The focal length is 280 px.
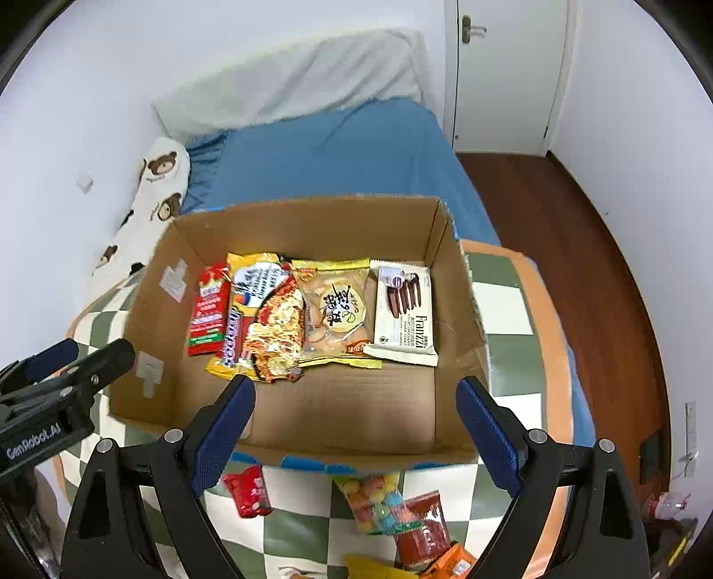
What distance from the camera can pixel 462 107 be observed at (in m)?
1.251

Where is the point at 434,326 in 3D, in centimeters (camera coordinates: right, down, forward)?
(9.1, 2.8, 30.3)

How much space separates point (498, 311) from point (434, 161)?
0.794m

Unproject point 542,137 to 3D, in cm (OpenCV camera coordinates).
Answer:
(131.4, -114.1, 132.6)

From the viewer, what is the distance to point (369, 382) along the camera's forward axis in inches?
11.35

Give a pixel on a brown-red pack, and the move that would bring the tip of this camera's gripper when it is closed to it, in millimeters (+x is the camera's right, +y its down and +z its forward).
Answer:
[424,530], offset (71, 202, 77)

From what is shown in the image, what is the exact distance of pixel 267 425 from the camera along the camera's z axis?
26.9 cm

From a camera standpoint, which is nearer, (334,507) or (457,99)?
(334,507)

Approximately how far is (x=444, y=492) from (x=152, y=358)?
13.97 inches

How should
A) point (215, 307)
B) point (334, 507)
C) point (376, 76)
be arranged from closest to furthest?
point (334, 507) → point (215, 307) → point (376, 76)

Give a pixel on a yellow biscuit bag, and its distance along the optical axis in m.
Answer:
(334, 307), 0.295 m

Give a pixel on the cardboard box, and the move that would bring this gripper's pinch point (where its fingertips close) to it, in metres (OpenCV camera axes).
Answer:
(312, 232), offset (-0.050, -0.118, 0.186)

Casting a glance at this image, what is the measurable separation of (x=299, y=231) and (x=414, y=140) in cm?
91.4

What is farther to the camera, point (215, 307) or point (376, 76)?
point (376, 76)

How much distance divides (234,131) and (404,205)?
1.440 meters

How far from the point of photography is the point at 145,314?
24.8 cm

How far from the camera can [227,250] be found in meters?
0.339

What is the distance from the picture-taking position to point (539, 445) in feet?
0.202

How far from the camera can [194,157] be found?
3.800 ft

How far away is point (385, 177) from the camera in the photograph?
875 mm

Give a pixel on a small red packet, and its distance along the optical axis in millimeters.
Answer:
[247,490], 236 millimeters
